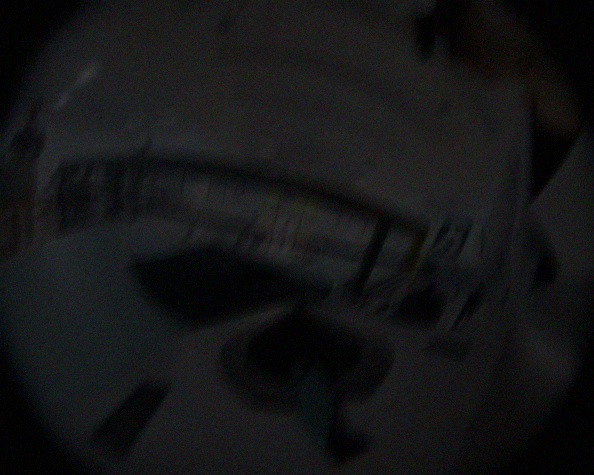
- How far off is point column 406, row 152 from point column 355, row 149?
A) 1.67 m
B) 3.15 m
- A) 1.67 m
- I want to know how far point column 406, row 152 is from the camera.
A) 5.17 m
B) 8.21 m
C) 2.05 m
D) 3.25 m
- D) 3.25 m
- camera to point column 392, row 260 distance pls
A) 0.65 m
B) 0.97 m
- A) 0.65 m
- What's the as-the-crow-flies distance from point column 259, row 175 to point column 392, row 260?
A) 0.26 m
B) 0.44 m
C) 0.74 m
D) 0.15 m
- C) 0.74 m
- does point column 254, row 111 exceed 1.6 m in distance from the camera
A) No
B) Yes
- B) Yes
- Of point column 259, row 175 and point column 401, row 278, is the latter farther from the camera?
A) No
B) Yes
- B) Yes
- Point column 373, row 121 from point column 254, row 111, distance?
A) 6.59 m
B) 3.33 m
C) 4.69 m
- B) 3.33 m
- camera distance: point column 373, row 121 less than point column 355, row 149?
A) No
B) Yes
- B) Yes
